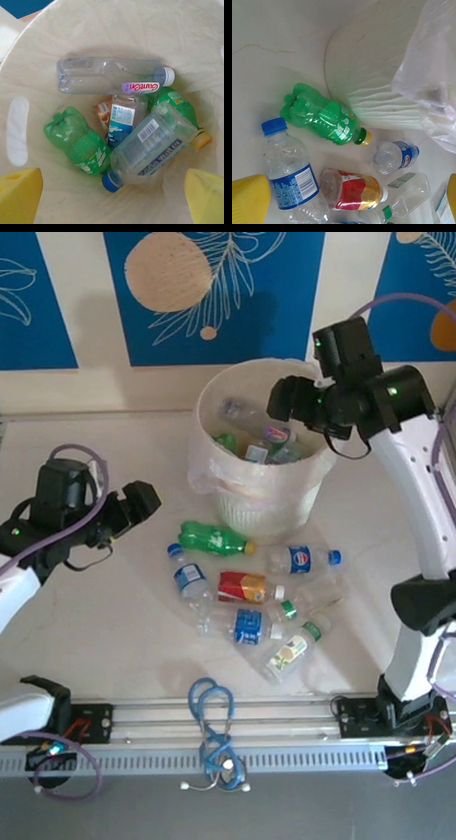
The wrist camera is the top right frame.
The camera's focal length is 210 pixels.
The depth at the spot at pixel column 370, row 202 is 333 millimeters.
The camera is separated from the spot at pixel column 407, row 6 by 217 millimeters.
From the camera, the spot at pixel column 356, row 143 is more distant than the spot at pixel column 285, row 205 by 101 millimeters.
Seen from the camera, the spot at pixel column 318, row 144 lies at a depth of 345 millimeters.
The distance from the spot at pixel column 407, row 6 to the spot at pixel column 412, row 194 is 346 millimeters.
The distance from the camera to the spot at pixel column 412, row 194 is 405 millimeters.
Straight-line distance, the spot at pixel column 318, row 144 to the spot at pixel column 370, row 202: 128 millimeters.
